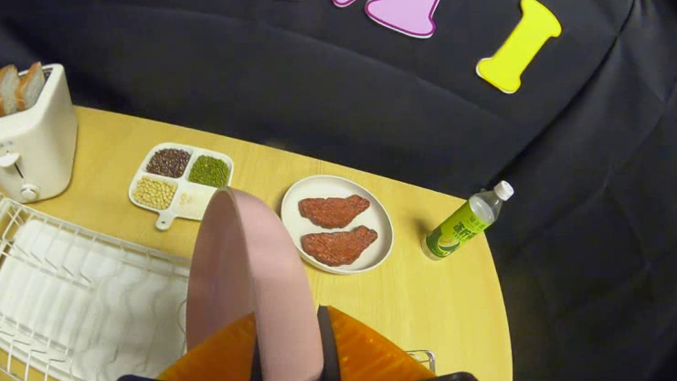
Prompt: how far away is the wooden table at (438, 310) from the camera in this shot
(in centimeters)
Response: 46.7 centimeters

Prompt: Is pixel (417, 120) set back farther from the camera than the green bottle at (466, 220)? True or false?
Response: true

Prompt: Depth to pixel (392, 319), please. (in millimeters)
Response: 423 millimeters

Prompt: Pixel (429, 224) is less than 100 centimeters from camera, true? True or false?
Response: true

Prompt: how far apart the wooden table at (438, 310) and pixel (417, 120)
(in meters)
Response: 0.469 meters

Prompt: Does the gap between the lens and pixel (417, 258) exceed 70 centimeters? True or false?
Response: false

